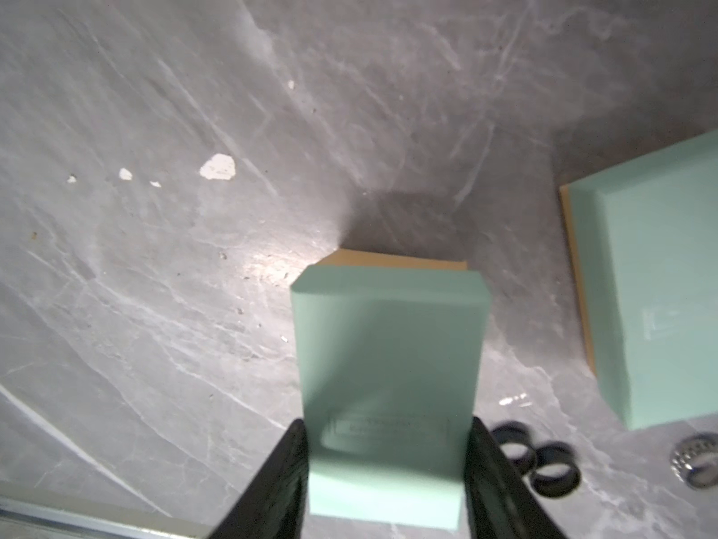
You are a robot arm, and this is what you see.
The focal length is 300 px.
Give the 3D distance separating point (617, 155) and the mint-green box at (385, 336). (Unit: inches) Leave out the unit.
3.8
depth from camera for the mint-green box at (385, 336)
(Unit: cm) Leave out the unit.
7.5
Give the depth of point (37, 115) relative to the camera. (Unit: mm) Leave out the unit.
115
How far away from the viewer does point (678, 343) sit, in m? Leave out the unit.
0.084
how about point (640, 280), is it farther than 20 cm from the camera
No
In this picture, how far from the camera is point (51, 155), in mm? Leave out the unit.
120
